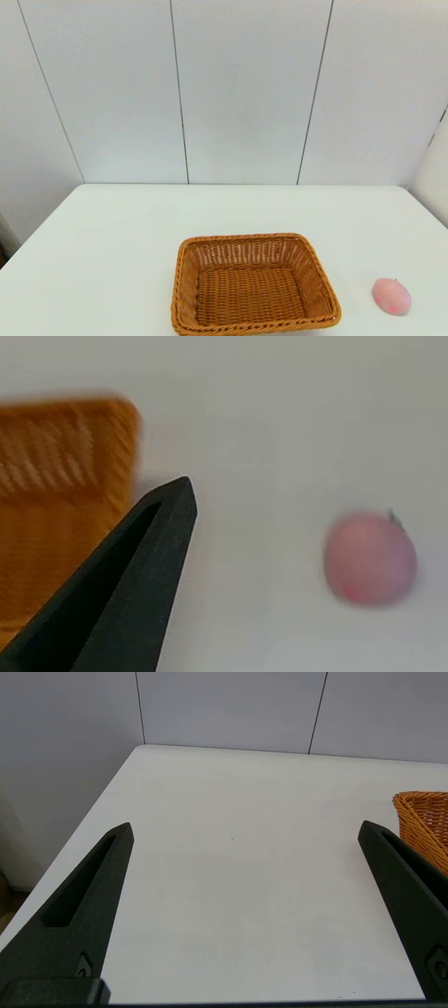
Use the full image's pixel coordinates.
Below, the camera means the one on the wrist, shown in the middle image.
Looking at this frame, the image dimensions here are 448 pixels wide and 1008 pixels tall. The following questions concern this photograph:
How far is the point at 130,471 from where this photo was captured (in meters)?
0.426

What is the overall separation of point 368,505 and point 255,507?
0.289ft

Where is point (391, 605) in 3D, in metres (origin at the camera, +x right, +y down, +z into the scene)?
(0.115, 0.070, 0.389)

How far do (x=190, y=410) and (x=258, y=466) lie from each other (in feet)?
0.316

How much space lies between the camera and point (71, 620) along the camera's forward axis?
0.095 metres

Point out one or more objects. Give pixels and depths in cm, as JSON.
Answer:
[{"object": "peach", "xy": [370, 559], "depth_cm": 36.5}]

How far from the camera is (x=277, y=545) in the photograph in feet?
1.444

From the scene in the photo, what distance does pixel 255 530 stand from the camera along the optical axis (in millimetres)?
453

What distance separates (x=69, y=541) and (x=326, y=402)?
0.786ft

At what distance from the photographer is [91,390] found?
1.933 ft

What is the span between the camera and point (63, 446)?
46.0 centimetres

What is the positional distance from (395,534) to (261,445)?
0.547 feet

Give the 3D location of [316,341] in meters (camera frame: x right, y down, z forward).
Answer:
(0.092, -0.160, 0.572)

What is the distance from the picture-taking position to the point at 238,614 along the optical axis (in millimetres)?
413

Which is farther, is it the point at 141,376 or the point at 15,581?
the point at 141,376

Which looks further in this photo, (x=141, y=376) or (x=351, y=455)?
(x=141, y=376)

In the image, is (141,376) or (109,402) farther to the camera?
(141,376)

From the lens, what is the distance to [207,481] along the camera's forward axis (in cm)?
49.3
